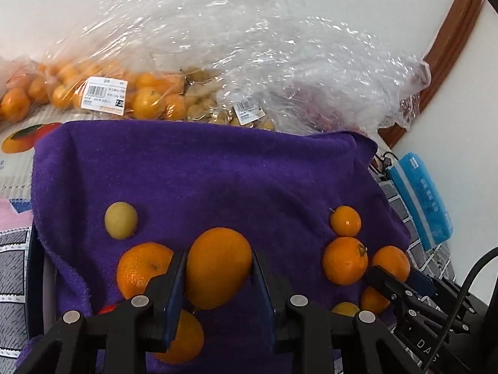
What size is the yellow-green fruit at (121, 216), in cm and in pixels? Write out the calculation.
True size ≈ 2.5 cm
Endpoints: (121, 201), (121, 240)
Size in pixels = 240 - 201 = 39 px
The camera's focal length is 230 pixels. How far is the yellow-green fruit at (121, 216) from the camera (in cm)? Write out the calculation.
Depth = focal length × true size / size in pixels = 230 × 2.5 / 39 = 14.7 cm
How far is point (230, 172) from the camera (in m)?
0.21
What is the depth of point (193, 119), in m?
0.23
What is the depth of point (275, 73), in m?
0.22
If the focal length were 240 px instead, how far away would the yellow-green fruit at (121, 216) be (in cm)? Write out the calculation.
Depth = focal length × true size / size in pixels = 240 × 2.5 / 39 = 15.4 cm
